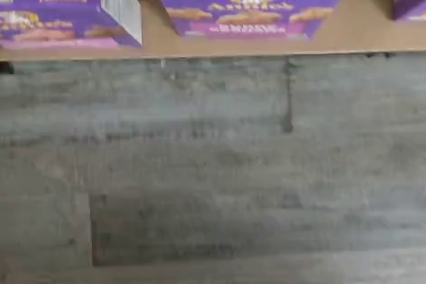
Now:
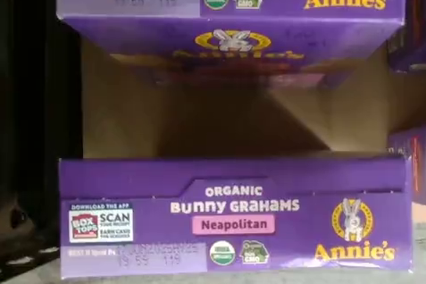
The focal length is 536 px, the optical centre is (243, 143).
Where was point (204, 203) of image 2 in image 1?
out of view
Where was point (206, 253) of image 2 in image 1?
out of view
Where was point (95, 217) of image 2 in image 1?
out of view
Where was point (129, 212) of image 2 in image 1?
out of view
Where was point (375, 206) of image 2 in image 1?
out of view
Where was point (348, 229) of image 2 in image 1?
out of view
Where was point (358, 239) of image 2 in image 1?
out of view
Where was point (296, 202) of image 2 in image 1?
out of view
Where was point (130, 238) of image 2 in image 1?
out of view
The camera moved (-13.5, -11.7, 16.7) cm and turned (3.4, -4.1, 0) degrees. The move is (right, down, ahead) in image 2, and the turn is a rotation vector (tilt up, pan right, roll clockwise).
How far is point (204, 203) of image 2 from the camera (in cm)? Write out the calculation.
Match in image 1: out of view, so can't triangulate
Estimated depth ≈ 20.6 cm
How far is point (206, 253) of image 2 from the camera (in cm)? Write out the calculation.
Match in image 1: out of view, so can't triangulate
Estimated depth ≈ 20.7 cm
